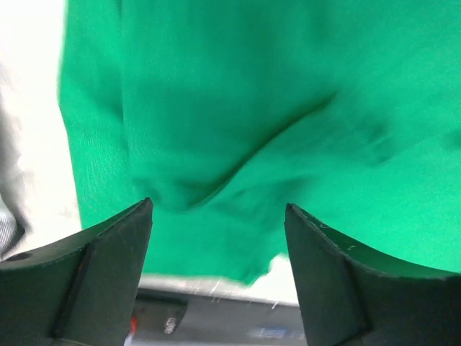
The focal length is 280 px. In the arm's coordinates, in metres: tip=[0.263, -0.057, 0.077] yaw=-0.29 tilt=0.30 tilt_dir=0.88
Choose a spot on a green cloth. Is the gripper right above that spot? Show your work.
Green cloth: at (227, 111)
Going straight down, the gripper lands at: (211, 149)
Gap right in the image ~ 0.011 m
Gap up in the image ~ 0.028 m
Image right, in the arm's axes = (cos(yaw), sin(yaw)) = (cos(-0.29), sin(-0.29)) = (0.958, -0.286)
Image up, in the arm's axes = (-sin(yaw), cos(yaw)) = (0.286, 0.958)
Move = gap right * image right + gap up * image up = 0.011 * (0.958, -0.286) + 0.028 * (0.286, 0.958) = (0.019, 0.024) m
New position = tip + move = (0.263, -0.057) + (0.019, 0.024) = (0.282, -0.033) m
Distance to move = sqrt(0.019**2 + 0.024**2) = 0.031 m
Lined up (within 0.02 m)? 0.031 >= 0.02, so no
